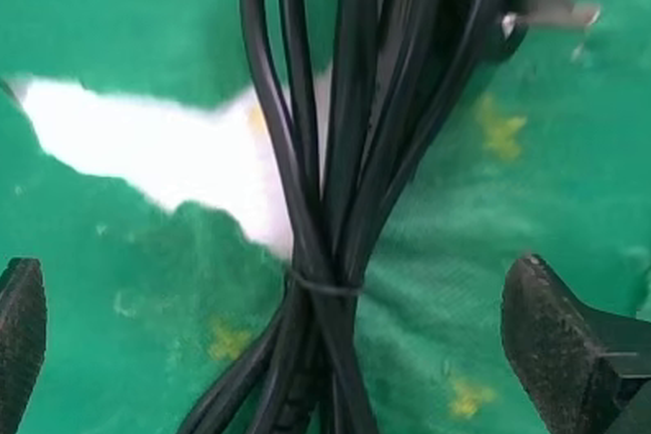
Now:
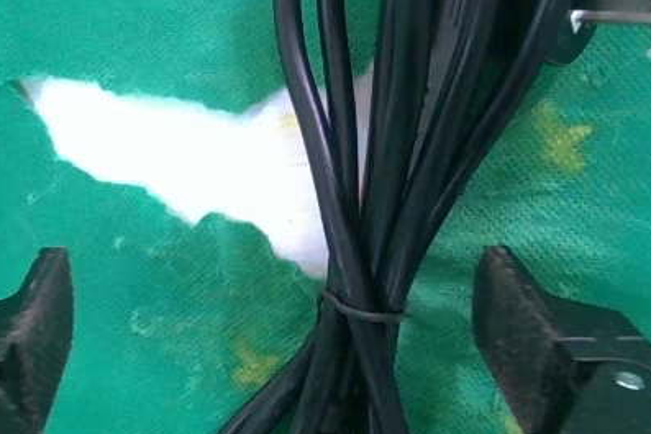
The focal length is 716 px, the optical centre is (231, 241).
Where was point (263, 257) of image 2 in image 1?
[235, 241]
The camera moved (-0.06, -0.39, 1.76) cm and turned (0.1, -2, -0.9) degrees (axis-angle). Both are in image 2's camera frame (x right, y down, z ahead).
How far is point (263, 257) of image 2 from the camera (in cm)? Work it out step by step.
Same point in image 1: (235, 241)
Lens distortion: small
With the camera's turn undone = (235, 241) rotated by (-0.1, 2, 0.9) degrees = (260, 243)
Disparity in y = 243 - 257 = -14 px
Pixels from centre = 243 - 241 = 2 px
Depth = (focal length · move down - pixels from centre · move ahead) / disparity = (716 · (-0.39) - 2 · 1.76) / (-14) = (-279.24 - 3.52) / (-14) = -282.76 / (-14) = 20.2 cm
